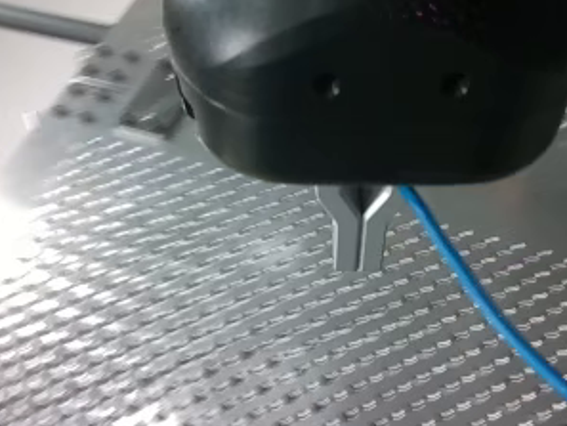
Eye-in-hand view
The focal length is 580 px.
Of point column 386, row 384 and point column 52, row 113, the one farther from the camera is point column 52, row 113.
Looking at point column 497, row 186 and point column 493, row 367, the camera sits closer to point column 493, row 367.
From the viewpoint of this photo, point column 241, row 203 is 493 mm away.
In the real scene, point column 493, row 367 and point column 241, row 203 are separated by 237 mm, point to point.
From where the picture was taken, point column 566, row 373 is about 386 mm away.
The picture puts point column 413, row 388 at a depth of 390 mm.
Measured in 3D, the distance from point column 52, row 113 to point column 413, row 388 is 418 mm.
